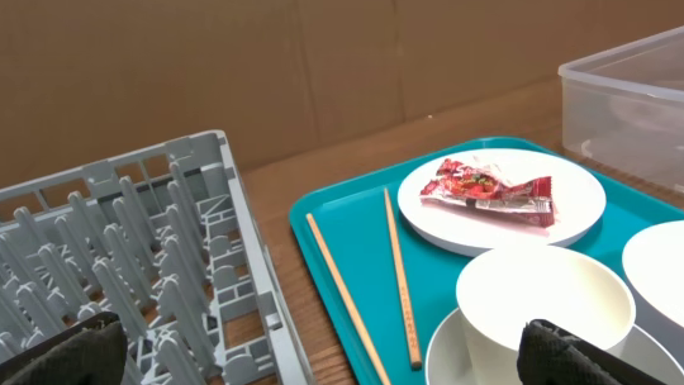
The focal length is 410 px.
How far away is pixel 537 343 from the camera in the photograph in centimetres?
9.0

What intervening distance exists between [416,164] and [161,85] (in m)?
0.341

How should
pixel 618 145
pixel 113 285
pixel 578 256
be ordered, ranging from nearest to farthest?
pixel 578 256
pixel 113 285
pixel 618 145

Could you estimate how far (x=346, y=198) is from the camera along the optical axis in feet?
1.597

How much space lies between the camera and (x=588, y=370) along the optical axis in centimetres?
7.4

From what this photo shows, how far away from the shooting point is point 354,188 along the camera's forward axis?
19.37 inches

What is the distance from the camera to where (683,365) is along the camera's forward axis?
0.239 metres

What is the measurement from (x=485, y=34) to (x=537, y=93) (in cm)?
12.9

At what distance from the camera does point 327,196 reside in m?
0.484

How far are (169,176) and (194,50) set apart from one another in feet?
0.550

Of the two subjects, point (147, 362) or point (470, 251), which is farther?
point (470, 251)

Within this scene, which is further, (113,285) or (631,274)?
(113,285)

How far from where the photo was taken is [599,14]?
72.9cm

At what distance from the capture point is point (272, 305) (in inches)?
8.55

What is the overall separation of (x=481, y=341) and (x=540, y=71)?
0.669 metres

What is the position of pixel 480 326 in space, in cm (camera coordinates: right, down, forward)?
(6.6, 6.3, 19.8)

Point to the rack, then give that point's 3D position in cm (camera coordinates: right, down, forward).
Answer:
(108, 265), at (-17.0, 5.3, 29.0)

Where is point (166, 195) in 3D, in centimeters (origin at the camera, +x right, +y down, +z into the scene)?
(-21.5, 0.4, 49.4)
